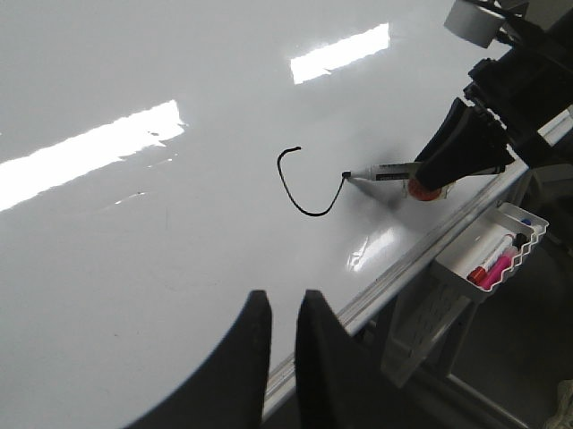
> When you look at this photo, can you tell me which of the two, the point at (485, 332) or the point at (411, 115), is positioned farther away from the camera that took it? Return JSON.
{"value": "point at (485, 332)"}
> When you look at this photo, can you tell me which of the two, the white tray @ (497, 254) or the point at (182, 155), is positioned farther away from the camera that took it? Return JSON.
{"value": "white tray @ (497, 254)"}
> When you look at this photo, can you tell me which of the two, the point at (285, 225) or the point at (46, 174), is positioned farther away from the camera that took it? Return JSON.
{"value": "point at (285, 225)"}
